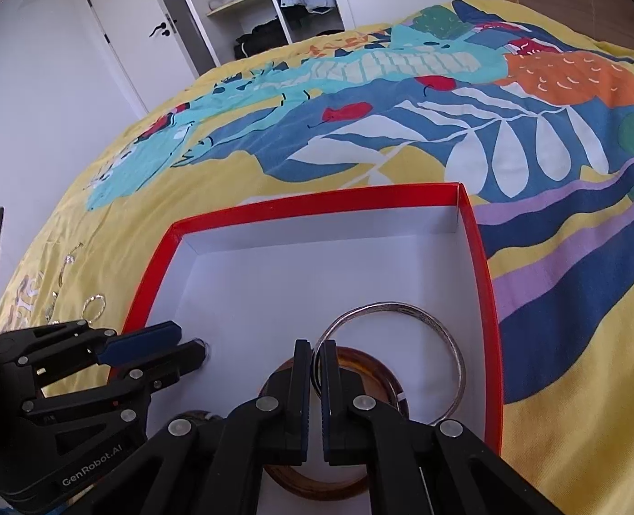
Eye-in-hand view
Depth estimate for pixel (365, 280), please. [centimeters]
15.8 centimeters
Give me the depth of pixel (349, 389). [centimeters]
8.2 centimeters
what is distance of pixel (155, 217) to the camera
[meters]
0.281 meters
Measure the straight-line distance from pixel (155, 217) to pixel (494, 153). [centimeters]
34.6 centimeters
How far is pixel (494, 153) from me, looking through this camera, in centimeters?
18.9 centimeters
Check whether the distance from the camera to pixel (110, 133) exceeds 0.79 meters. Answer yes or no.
yes
